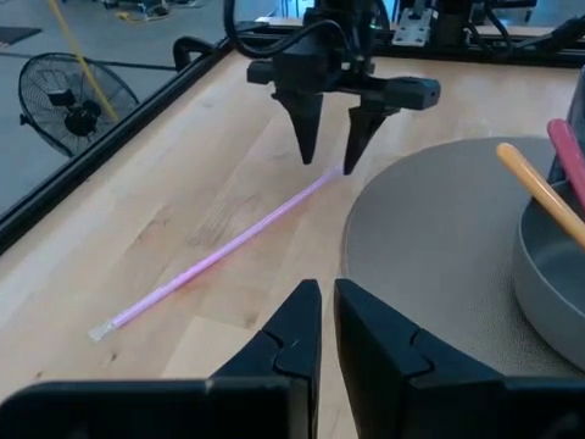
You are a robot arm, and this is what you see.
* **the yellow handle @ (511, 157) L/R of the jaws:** right
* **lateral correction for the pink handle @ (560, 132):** right
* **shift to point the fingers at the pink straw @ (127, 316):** 13.5 centimeters left / 11.7 centimeters down
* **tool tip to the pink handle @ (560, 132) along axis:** 20.7 centimeters
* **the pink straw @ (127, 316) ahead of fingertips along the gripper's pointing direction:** 16.7 centimeters
